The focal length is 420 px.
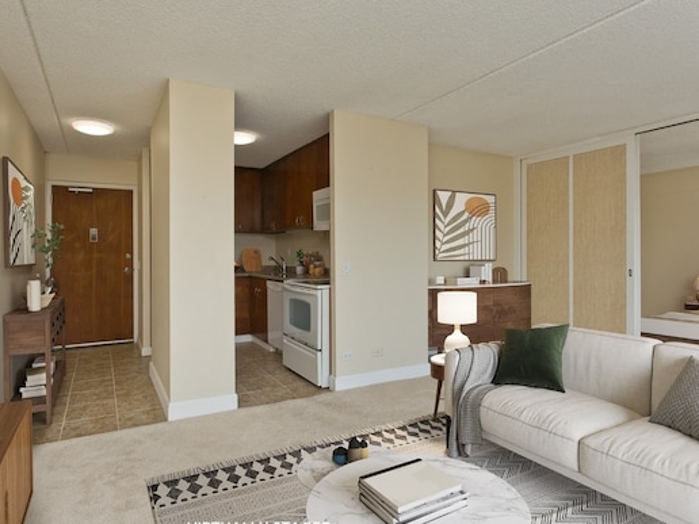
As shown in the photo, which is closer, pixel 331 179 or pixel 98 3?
pixel 98 3

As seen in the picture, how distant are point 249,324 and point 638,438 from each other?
4548 millimetres

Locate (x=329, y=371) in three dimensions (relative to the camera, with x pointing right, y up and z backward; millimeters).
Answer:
(-188, -993, -3827)

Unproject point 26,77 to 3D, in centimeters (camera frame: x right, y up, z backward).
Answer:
(-230, 131, -283)

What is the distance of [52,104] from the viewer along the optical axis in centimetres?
334

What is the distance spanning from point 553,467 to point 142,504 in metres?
1.97

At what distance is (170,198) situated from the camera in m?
2.97

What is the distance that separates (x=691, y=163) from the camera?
5.66 meters

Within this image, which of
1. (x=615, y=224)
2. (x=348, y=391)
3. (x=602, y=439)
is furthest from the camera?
(x=615, y=224)

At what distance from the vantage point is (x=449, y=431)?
2.55 metres

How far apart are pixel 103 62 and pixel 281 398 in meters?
2.81

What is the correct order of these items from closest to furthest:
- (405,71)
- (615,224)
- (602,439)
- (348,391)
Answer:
(602,439) → (405,71) → (348,391) → (615,224)

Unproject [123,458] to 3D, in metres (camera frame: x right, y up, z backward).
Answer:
(-1.34, -1.16, -2.41)

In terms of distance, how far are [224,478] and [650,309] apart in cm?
628

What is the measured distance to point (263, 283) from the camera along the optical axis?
5.34 meters

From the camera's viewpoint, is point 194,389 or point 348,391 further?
point 348,391

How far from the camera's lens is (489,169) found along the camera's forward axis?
5.62 m

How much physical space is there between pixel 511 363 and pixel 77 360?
4474 millimetres

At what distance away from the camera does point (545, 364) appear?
2.54 metres

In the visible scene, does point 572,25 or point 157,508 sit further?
point 572,25

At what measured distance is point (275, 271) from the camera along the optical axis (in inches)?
247

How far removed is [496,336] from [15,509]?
4697 mm

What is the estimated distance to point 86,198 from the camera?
5.11m
